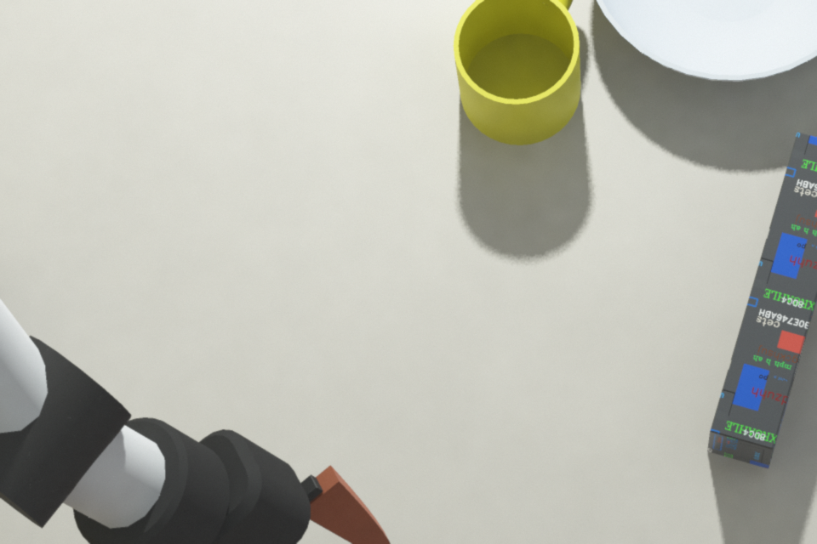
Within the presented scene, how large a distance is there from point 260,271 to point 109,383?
0.114m

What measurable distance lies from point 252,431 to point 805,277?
1.124ft

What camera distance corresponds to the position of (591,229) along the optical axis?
1.843 m

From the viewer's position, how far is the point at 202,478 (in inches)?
57.48

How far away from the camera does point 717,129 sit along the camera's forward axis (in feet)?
6.086

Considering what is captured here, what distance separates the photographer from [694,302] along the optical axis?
1.826 meters

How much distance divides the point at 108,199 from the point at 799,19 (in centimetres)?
43.9

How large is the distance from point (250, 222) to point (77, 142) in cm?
12.1

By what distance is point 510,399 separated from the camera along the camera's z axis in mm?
1817

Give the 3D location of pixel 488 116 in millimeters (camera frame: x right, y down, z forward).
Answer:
(48, -94, 1821)

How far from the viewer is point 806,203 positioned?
1782 millimetres

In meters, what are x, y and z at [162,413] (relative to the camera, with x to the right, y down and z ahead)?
(-0.148, 0.085, 1.829)

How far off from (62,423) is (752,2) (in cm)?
65.5

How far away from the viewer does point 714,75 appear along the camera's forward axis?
181.3 centimetres

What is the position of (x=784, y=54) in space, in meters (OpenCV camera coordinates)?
(0.228, -0.132, 1.844)

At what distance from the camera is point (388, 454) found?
1.813m

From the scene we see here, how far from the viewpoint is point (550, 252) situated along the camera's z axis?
1.841 metres

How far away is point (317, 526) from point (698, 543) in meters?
0.226
